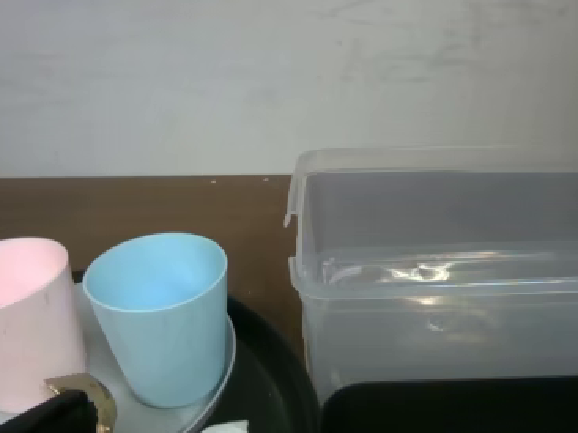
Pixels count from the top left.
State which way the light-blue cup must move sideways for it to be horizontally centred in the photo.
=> Right
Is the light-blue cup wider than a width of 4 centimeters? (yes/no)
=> Yes
